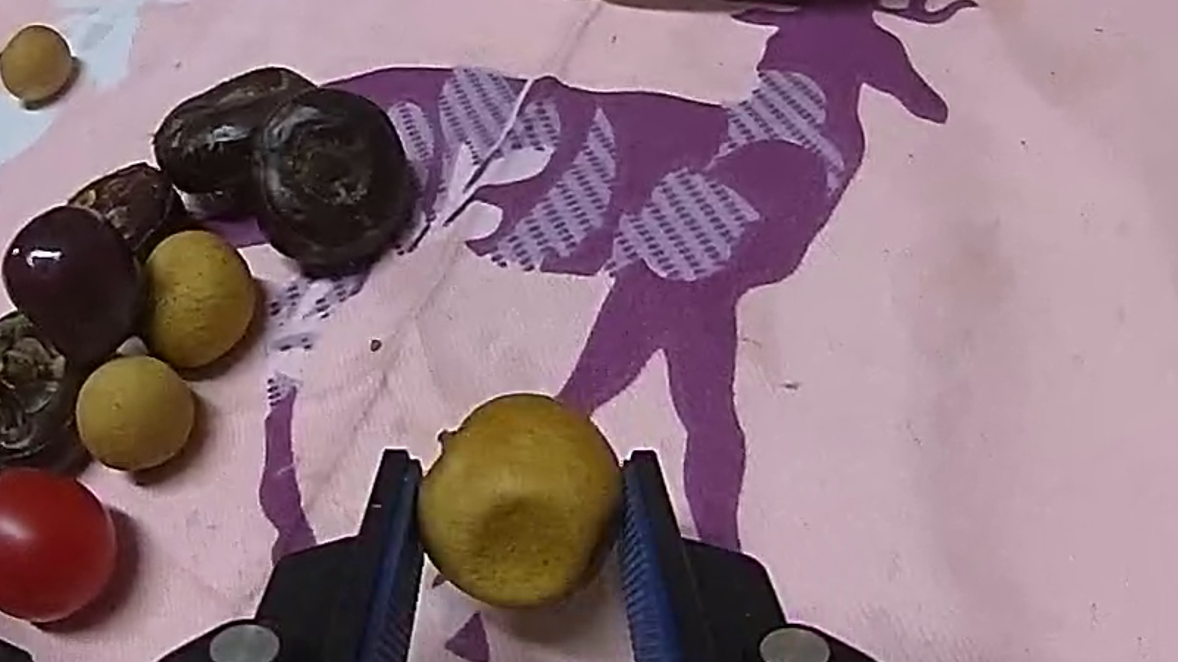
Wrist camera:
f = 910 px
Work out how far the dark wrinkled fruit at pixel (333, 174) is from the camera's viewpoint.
About 18.6 cm.
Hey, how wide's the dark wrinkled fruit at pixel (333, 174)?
About 3.3 cm.
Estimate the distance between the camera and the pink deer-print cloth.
About 15.5 cm.
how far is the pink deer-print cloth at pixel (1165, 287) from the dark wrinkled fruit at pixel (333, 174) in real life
About 17.8 cm.
